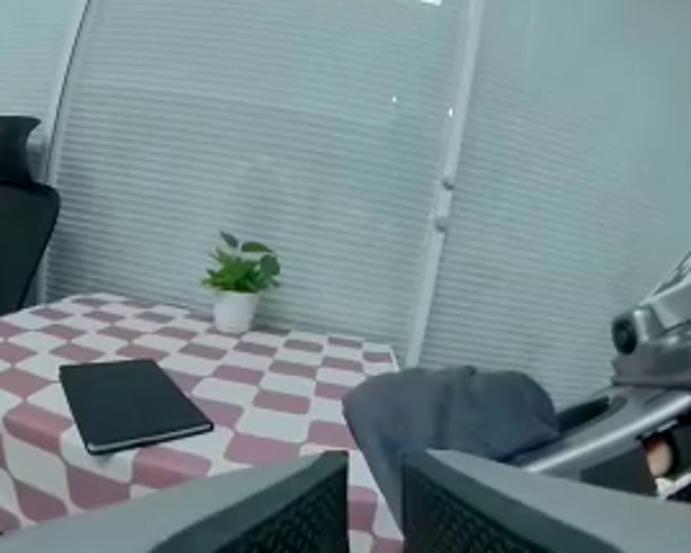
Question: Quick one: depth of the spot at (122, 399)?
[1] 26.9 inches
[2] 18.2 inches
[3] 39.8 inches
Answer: 2

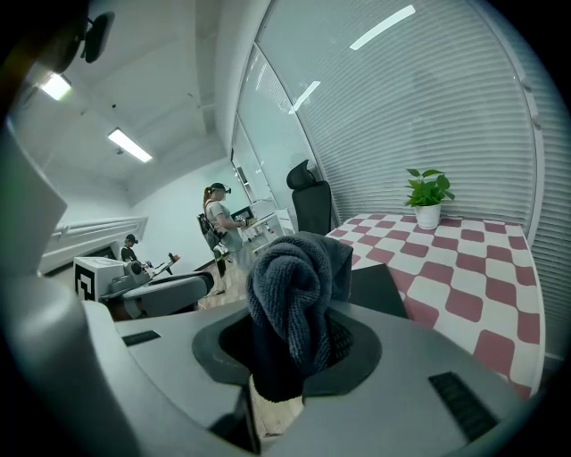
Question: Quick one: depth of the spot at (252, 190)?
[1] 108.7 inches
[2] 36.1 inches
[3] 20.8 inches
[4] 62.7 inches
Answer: 1

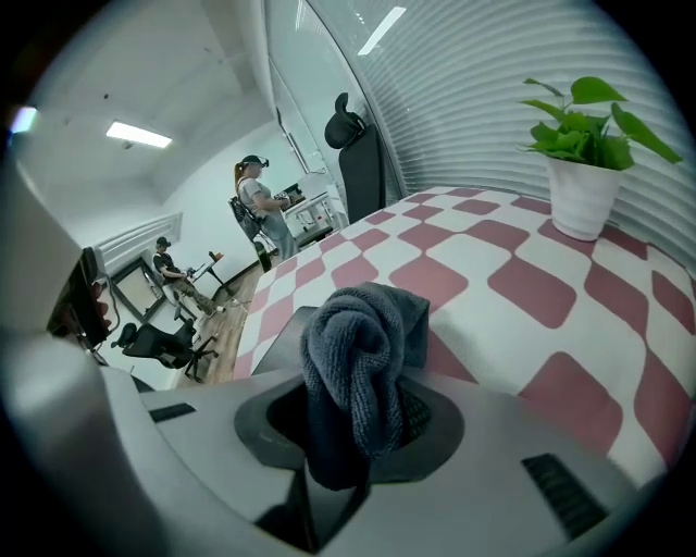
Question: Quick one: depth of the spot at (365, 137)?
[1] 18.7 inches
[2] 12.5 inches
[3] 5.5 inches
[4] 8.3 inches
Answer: 1

